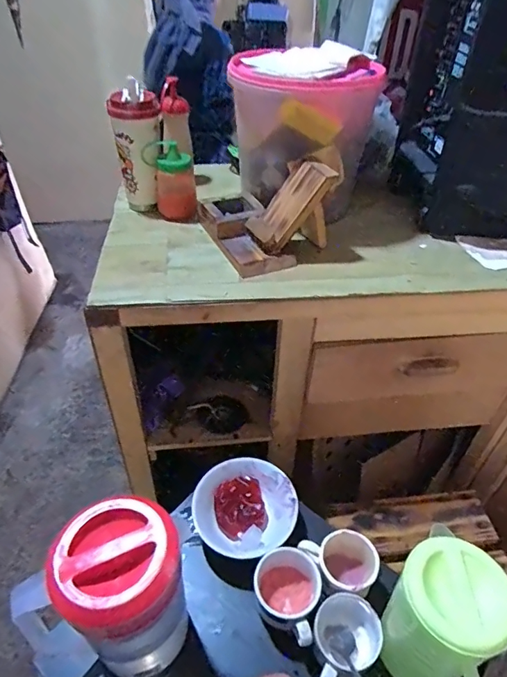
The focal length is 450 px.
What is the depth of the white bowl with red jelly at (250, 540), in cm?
69.9
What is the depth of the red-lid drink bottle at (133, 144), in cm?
82.1
